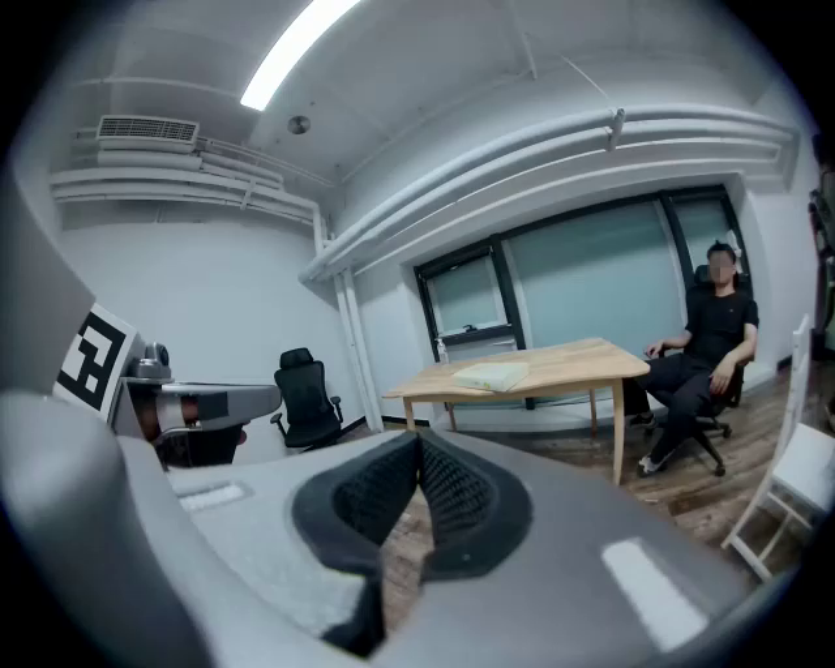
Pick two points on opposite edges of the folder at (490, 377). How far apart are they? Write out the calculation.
Physical span ≈ 36.3 cm
Edge pixels: (453, 377), (525, 377)
Apparent span = 525 - 453 = 72 px
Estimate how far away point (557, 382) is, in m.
0.737
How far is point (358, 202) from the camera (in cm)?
206.9
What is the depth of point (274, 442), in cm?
154.0
